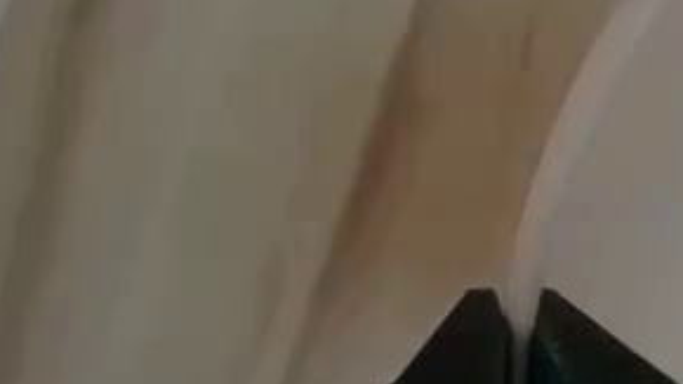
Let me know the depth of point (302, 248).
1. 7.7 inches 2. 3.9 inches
1.
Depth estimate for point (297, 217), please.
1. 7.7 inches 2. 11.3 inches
1.
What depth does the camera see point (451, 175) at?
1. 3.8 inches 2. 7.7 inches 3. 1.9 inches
2.
